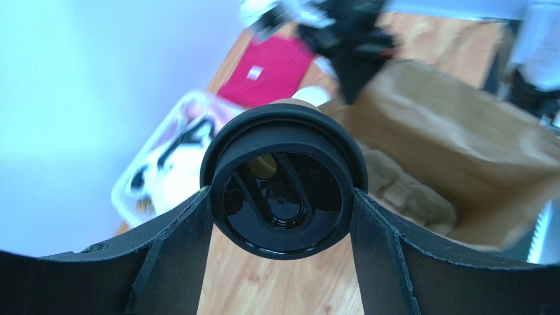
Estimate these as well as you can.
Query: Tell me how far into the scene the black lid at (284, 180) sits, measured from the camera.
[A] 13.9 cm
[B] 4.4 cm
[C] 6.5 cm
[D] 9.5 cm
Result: [A] 13.9 cm
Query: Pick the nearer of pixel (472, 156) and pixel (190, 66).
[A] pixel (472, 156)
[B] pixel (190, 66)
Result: [A] pixel (472, 156)
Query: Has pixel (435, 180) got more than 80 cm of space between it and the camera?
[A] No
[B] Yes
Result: [A] No
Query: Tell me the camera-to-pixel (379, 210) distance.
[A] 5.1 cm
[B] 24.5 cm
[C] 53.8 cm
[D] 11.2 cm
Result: [D] 11.2 cm
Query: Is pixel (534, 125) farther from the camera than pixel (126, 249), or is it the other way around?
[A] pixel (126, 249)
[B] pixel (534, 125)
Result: [B] pixel (534, 125)
